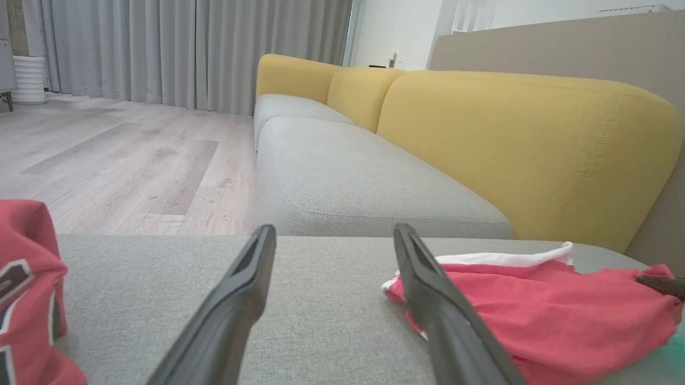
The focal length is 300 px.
### which is deeper the surface at [653, 65] or the surface at [136, 206]
the surface at [136, 206]

### Kindly provide the distance between the surface at [315, 76] and the surface at [365, 135]. (Unit: cm)
155 centimetres

### Does the camera see the surface at [315, 76] at a greater distance than the surface at [502, 302]? Write 1 for yes and 0 for no.
1

### How much extra distance from the camera does the surface at [290, 18] have compared with the surface at [365, 135]? (Unit: cm)
189 centimetres

### Work out how far the surface at [94, 242] is from the camera's viewpoint. (Unit: cm)
30 centimetres

